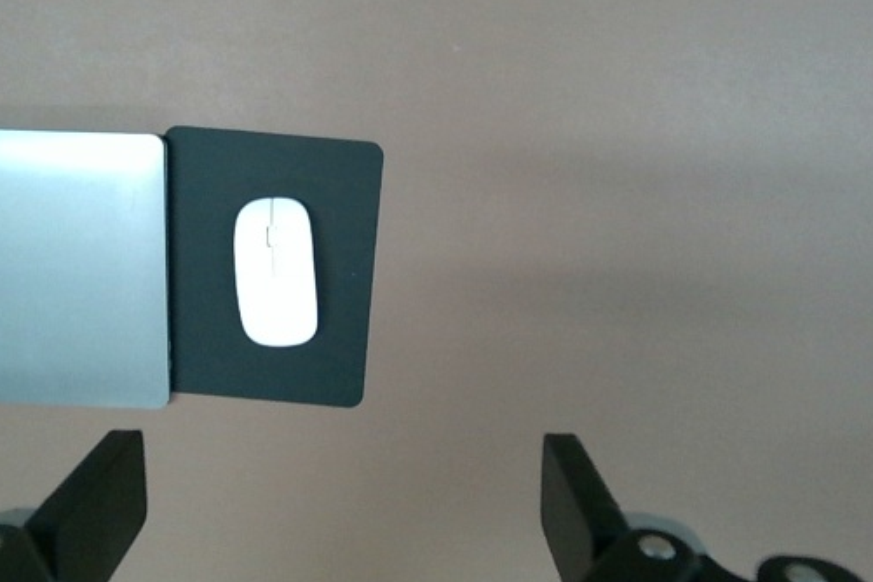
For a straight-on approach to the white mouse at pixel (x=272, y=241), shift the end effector 7.3 centimeters left and 1.2 centimeters up.
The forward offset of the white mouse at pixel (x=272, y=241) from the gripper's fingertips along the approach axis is 33.4 centimeters.
